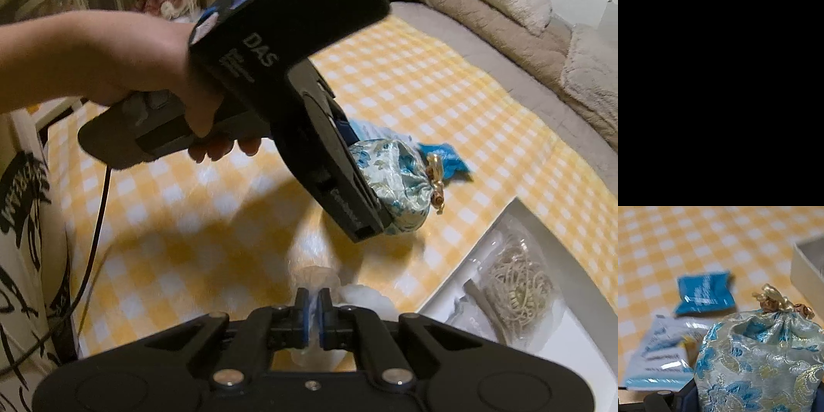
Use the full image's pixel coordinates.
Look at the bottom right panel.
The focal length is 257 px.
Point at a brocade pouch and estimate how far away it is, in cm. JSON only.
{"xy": [764, 366], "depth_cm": 10.7}
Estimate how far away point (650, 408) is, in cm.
8.4
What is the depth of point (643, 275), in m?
0.29
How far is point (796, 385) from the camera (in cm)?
10.8
